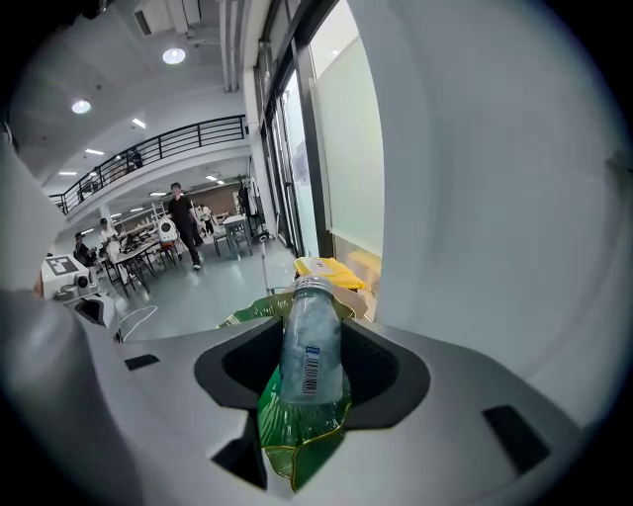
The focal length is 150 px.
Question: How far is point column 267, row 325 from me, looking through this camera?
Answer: 0.080m

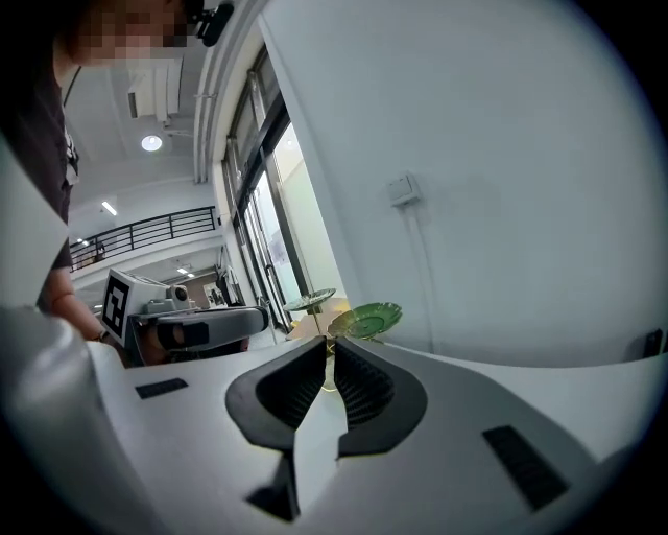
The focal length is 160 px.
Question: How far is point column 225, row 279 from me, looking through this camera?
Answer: 3.514m

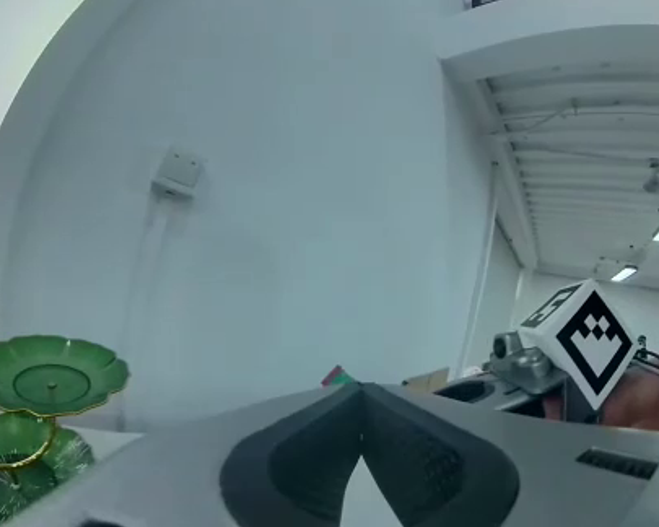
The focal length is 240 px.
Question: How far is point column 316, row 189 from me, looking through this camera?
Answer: 0.668m

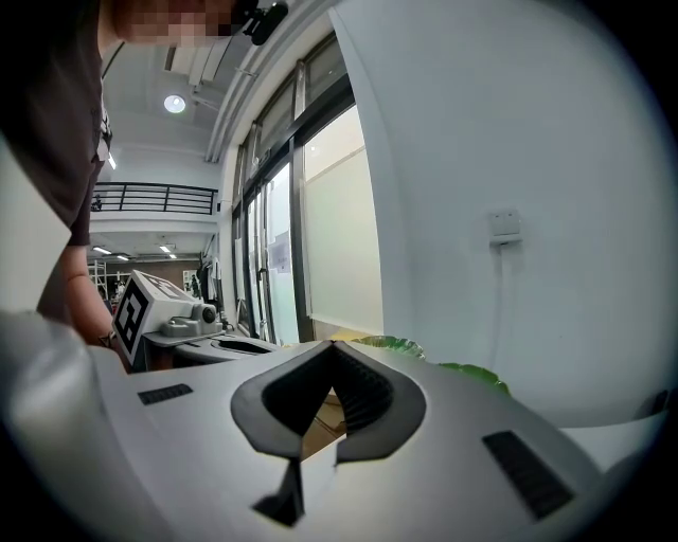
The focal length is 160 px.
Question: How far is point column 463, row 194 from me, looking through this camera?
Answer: 0.351m

